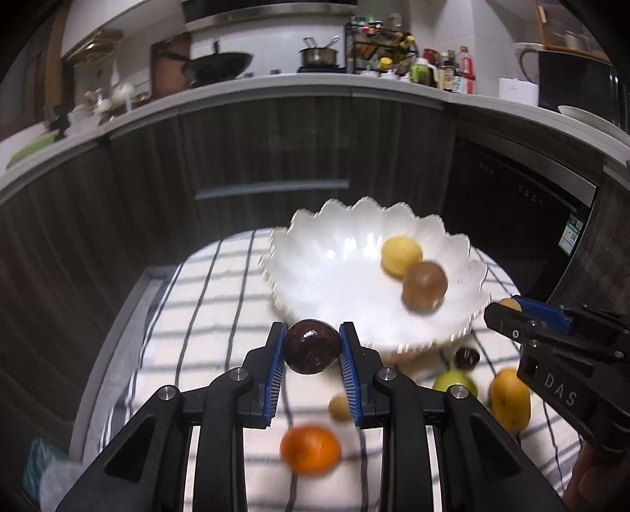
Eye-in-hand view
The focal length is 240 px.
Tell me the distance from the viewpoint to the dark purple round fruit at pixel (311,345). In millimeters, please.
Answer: approximately 102 millimeters
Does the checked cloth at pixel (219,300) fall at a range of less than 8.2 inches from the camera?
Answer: nope
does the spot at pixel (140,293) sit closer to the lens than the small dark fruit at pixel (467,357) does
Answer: nope
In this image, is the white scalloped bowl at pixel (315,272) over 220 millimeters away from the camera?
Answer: yep
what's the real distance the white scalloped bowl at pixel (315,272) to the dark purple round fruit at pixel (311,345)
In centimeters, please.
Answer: approximately 24.6 centimeters
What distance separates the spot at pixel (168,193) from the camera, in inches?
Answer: approximately 31.7 inches
